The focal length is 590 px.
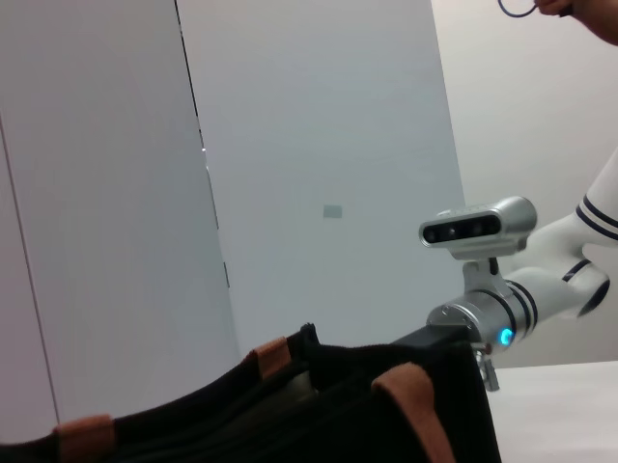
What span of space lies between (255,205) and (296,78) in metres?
0.217

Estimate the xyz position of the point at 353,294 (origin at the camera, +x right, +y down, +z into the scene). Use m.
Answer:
(0.084, 0.100, 0.966)

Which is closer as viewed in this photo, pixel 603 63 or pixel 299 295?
pixel 299 295

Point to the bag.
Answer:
[406, 416]

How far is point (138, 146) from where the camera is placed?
0.805 metres

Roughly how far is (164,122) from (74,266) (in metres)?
0.302

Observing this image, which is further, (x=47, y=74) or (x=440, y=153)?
(x=440, y=153)

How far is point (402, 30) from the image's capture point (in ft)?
3.029

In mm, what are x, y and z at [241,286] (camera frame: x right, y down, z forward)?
(-102, 89, 988)

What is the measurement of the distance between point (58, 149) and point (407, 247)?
0.538 m

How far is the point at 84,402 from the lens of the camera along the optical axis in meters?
0.637

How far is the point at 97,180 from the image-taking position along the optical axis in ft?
2.341

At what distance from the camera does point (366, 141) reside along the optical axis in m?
0.945

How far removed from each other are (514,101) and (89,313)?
1.141 meters

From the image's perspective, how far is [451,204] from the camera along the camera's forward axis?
932mm

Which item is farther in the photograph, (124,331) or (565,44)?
(565,44)

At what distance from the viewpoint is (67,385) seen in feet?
2.031

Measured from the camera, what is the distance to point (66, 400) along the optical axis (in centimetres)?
61.4
